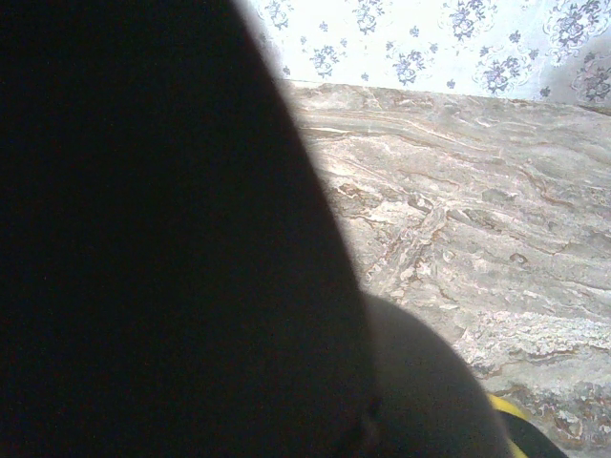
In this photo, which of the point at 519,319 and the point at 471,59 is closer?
the point at 519,319

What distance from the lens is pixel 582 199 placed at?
37.6cm

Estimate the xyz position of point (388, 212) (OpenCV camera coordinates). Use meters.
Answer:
(0.083, -0.018, 0.383)

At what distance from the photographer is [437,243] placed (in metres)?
0.35

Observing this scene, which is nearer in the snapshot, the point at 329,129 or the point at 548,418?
the point at 548,418

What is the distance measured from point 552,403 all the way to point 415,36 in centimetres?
42.1

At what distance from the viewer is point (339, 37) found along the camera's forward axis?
19.37 inches

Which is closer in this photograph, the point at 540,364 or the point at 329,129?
the point at 540,364

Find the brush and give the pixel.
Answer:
(143, 239)

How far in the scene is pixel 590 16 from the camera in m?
0.41

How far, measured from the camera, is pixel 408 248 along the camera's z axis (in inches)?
13.90

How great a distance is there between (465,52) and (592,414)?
0.41 m

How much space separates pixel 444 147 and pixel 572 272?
0.19m

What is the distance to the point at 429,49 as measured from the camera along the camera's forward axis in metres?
0.47

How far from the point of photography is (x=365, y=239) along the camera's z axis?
1.193 ft

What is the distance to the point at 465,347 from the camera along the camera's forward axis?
291 mm

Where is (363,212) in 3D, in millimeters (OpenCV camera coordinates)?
(58, -18, 385)

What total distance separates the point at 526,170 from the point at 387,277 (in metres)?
0.21
